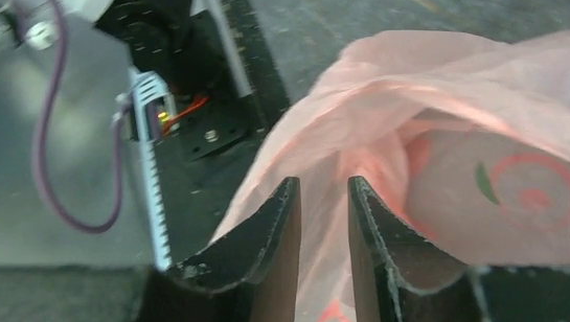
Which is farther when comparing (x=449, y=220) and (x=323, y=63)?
(x=323, y=63)

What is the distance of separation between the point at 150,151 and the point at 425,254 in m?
0.428

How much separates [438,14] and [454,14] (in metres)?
0.015

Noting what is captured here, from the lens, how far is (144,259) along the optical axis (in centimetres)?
42.1

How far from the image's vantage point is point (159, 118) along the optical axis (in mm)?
492

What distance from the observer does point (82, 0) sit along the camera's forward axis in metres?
0.355

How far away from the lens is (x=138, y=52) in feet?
1.307

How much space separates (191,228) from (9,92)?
1.270 feet

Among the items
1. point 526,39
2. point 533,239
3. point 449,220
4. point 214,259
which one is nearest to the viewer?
point 214,259

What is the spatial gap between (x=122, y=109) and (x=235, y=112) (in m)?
0.151

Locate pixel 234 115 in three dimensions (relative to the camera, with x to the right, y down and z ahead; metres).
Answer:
(-0.047, -0.045, 0.445)

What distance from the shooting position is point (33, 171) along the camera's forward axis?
535mm

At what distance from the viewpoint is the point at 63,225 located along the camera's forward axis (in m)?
0.480

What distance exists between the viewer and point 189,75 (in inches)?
17.46

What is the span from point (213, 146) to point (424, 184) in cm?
19.9

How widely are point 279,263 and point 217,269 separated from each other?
1.1 centimetres

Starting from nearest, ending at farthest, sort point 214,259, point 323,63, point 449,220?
point 214,259 → point 449,220 → point 323,63

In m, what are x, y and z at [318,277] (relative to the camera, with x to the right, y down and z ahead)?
(0.024, 0.080, 0.316)

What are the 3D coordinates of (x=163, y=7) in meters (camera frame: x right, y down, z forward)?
(-0.097, -0.124, 0.369)

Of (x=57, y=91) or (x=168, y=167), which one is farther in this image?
(x=57, y=91)

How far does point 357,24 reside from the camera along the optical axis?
452 millimetres

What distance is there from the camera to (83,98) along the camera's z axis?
0.560 meters

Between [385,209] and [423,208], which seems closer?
[385,209]
